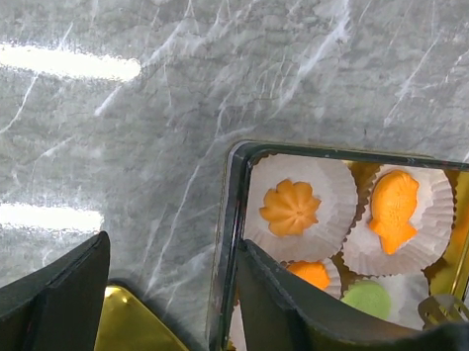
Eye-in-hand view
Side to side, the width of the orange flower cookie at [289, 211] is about 0.038 m.
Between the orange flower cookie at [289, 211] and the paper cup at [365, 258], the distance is 0.072 m.
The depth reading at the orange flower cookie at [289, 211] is 0.275 m.
